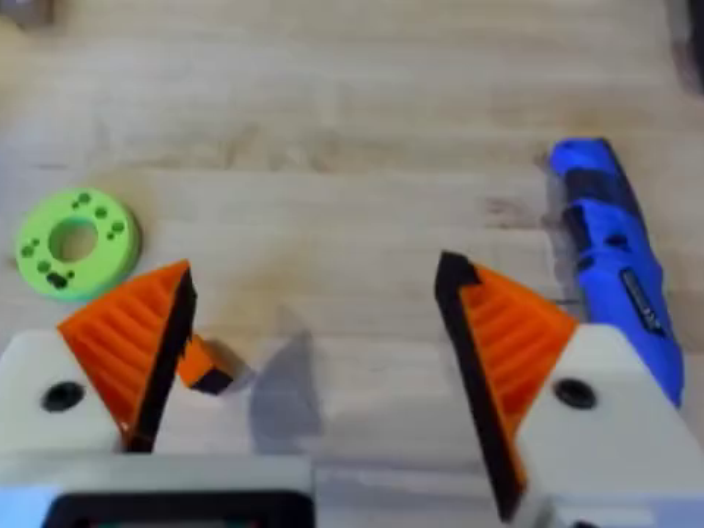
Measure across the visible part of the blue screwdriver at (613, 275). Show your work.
Real size ≈ 5.8 cm
Edge pixels: (578, 284), (659, 264)
Apparent size = sqrt((659 - 578)^2 + (284 - 264)^2) = 83 px
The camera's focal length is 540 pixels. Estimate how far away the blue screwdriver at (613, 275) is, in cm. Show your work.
Distance = focal length * real size / apparent size = 540 * 5.8 / 83 = 37.7 cm
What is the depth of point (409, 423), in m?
0.380
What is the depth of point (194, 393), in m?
0.389
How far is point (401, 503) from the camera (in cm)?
36.4
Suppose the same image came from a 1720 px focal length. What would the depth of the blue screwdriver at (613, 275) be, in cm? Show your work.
Distance = focal length * real size / apparent size = 1720 * 5.8 / 83 = 120.2 cm
